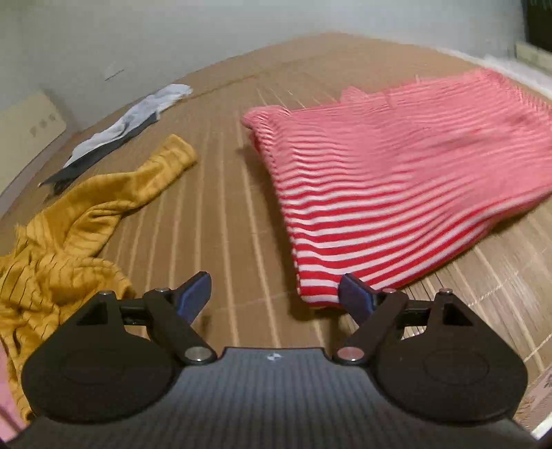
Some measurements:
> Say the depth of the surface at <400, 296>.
9 cm
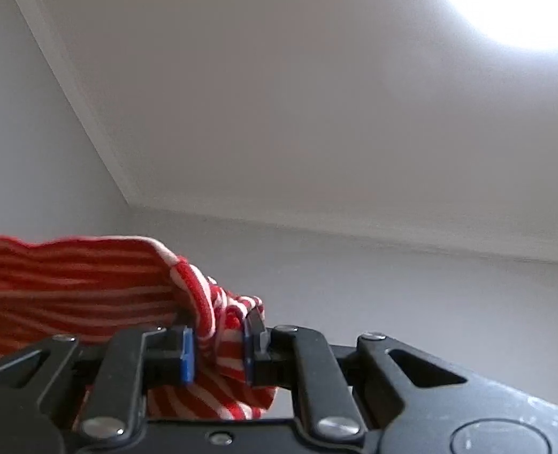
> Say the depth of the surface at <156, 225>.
284 cm
